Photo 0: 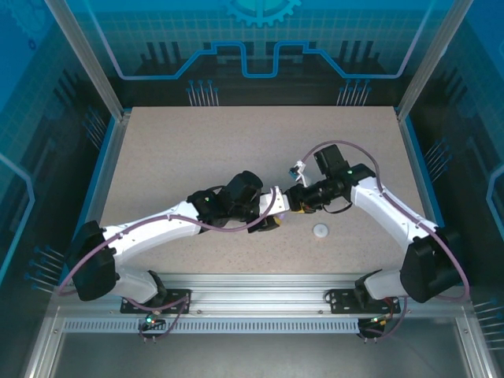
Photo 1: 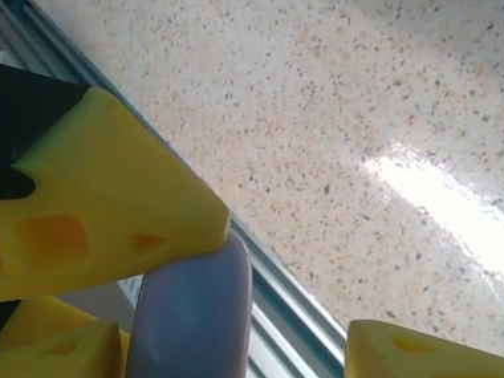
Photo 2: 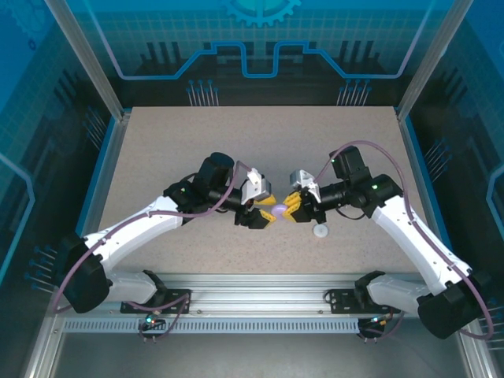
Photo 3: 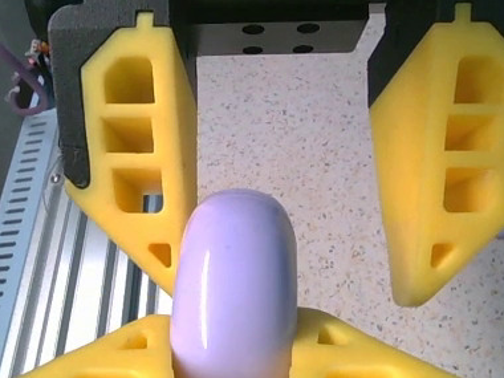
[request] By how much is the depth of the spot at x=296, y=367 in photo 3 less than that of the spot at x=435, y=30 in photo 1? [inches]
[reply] 6.3 inches
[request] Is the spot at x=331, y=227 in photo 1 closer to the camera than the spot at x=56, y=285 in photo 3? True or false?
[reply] true
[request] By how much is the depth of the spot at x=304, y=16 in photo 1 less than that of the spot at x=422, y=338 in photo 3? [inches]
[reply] 2.1 inches
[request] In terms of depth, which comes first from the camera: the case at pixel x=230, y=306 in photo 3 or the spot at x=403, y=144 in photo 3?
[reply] the case at pixel x=230, y=306 in photo 3
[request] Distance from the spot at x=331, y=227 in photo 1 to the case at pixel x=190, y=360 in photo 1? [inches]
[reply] 8.8 inches
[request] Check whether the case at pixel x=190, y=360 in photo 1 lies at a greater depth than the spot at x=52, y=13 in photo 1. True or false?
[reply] false
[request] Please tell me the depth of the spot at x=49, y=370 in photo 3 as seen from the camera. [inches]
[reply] 2.8 inches
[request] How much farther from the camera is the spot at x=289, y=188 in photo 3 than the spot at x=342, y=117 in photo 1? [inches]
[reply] 5.4 inches
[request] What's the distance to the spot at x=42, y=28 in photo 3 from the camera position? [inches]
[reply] 16.3 inches
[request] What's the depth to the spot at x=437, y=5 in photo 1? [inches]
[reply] 9.1 inches
